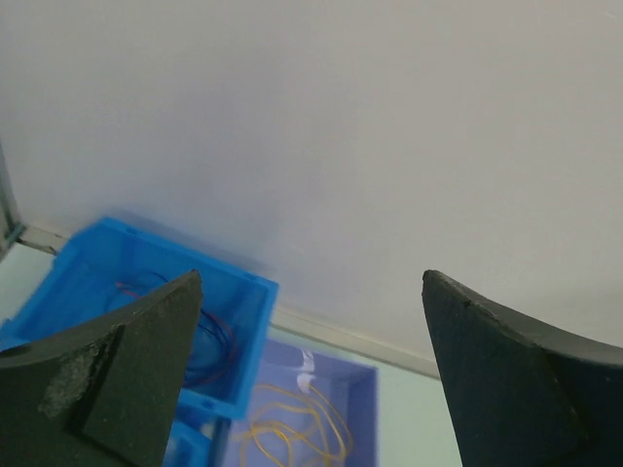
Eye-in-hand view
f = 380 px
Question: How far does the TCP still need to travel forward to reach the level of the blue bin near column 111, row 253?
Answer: About 17.6cm.

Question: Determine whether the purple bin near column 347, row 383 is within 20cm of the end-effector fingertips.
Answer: No.

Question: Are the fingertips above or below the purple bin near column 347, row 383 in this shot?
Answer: In the shot, the fingertips are above the purple bin near column 347, row 383.

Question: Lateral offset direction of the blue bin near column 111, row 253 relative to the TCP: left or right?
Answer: The answer is left.

